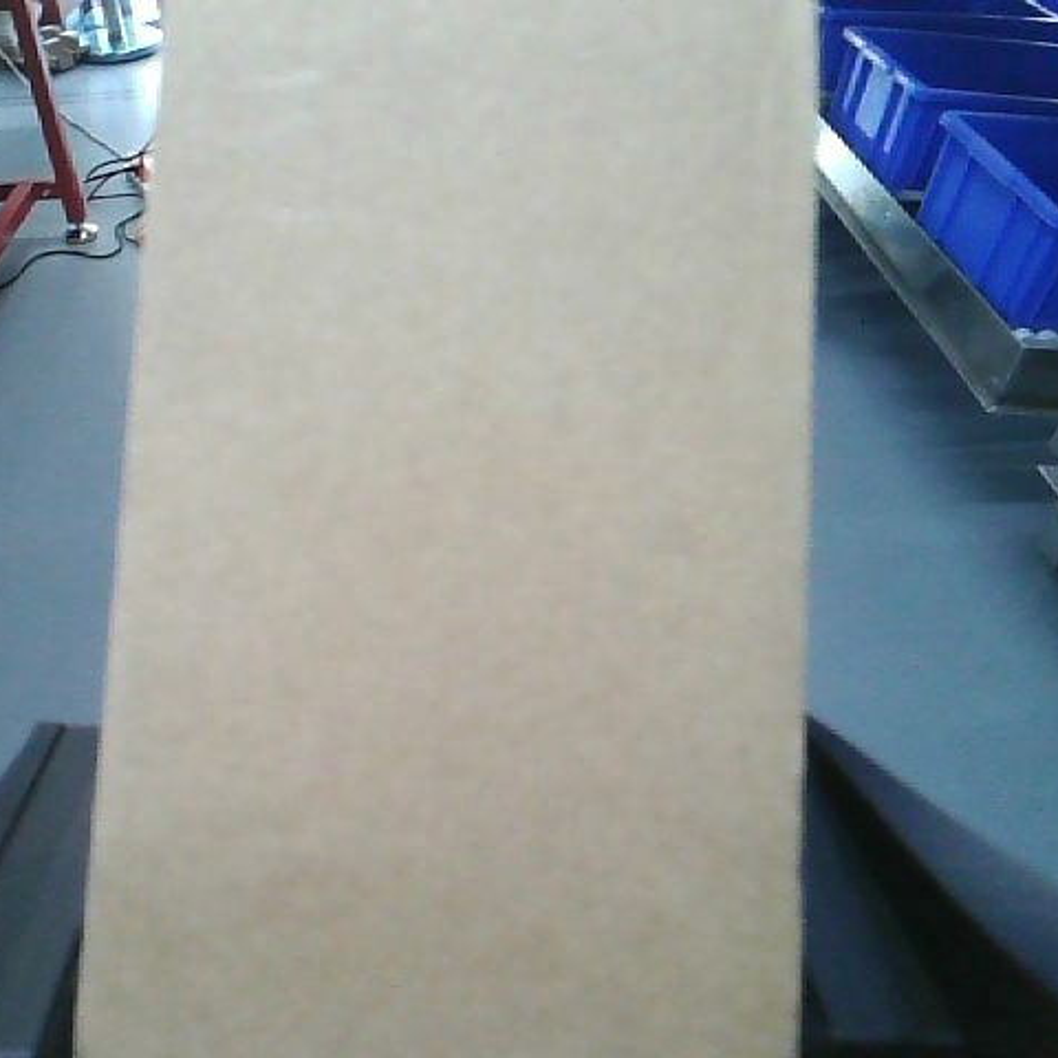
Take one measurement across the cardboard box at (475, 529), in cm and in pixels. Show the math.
Physical span ≈ 5.0 cm
Edges: (121, 522), (808, 536)
Span in the image = √((808 - 121)² + (536 - 522)²) = 687 px
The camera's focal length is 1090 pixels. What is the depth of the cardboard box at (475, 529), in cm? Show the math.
Depth = focal length × physical span / span in the image = 1090 × 5.0 / 687 = 7.9 cm
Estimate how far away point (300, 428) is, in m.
0.08
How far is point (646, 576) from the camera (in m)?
0.08
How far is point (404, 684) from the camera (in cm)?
7.9
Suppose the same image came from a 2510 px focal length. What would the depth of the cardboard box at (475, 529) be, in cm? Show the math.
Depth = focal length × physical span / span in the image = 2510 × 5.0 / 687 = 18.3 cm
